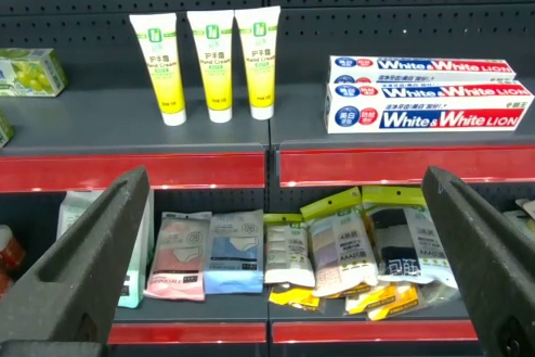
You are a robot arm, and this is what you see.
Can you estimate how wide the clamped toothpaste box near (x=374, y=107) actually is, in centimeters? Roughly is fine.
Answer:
~5 cm
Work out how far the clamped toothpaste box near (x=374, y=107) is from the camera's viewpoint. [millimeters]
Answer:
~374 mm
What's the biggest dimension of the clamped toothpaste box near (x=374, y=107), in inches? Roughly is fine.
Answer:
~9 in
